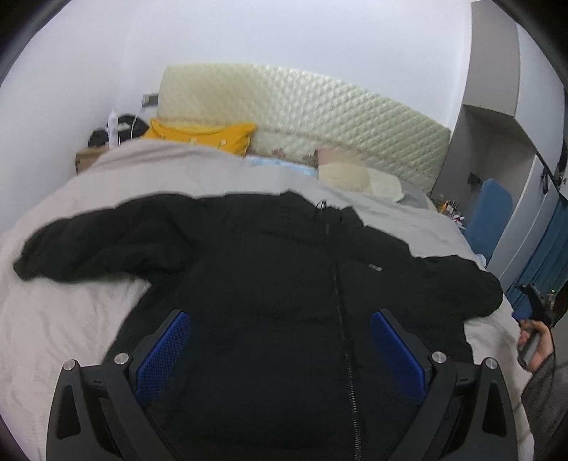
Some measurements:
yellow pillow pixel	202,136
pixel of the quilted cream headboard	301,110
cream pillow pixel	359,179
the spot at 125,188 z distance from camera	537mm
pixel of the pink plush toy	can't see any pink plush toy
dist the black puffer jacket located at 269,283 to the spot at 226,96	1091mm
